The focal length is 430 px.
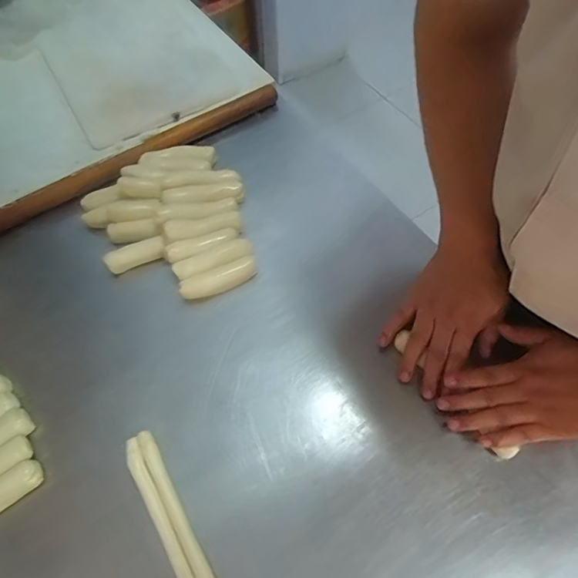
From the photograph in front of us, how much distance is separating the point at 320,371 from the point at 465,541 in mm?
222

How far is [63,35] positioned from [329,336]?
31.42 inches

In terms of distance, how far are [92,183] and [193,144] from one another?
0.166m

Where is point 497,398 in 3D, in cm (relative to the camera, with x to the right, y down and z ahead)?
(21.9, 11.5, 45.5)

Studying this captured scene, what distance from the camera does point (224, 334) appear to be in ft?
1.794

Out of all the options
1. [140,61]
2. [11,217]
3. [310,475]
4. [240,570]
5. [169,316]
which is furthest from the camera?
[140,61]

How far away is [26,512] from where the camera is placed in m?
0.447

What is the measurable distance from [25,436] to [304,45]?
6.604 ft

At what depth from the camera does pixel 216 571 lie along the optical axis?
0.417 metres

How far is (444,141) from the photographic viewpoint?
0.442 meters

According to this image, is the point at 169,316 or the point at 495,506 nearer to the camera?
the point at 495,506

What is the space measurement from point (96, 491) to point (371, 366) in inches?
13.00

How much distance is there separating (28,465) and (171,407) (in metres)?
0.156

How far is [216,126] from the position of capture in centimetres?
71.6

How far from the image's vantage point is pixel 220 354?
0.534 metres

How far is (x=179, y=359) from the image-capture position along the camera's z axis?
53.2cm

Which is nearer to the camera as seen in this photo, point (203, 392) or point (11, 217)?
point (203, 392)

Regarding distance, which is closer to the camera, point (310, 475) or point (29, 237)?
point (310, 475)

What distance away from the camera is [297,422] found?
0.493m

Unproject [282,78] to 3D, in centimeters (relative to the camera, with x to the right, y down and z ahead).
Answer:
(-3.1, -99.2, 203.7)

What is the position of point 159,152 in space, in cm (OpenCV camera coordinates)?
(-19.9, -21.1, 66.9)

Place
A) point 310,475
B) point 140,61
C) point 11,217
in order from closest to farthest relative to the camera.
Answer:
point 310,475 < point 11,217 < point 140,61

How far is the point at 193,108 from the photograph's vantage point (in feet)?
2.367
